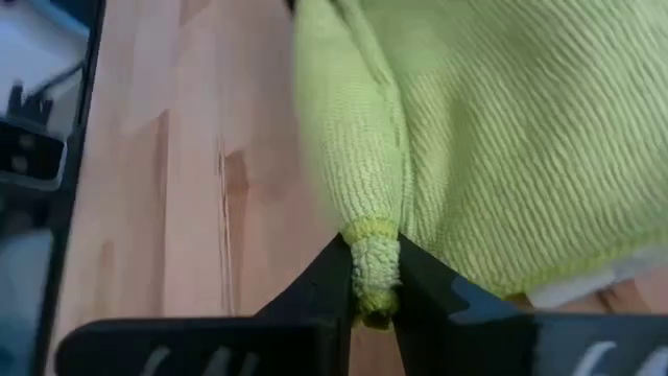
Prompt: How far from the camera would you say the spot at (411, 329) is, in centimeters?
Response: Looking through the camera, the spot at (411, 329) is about 7.8 centimeters away.

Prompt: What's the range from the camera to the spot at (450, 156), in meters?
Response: From where the picture was taken, the spot at (450, 156) is about 0.116 meters away.

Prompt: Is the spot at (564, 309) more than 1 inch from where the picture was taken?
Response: yes

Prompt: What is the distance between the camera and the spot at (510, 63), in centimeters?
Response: The z-distance from the camera to the spot at (510, 63) is 11.6 centimeters.

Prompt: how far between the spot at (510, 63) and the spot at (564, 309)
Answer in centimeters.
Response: The Euclidean distance from the spot at (510, 63) to the spot at (564, 309) measures 8.0 centimeters.

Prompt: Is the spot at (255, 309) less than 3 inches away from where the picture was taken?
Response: no

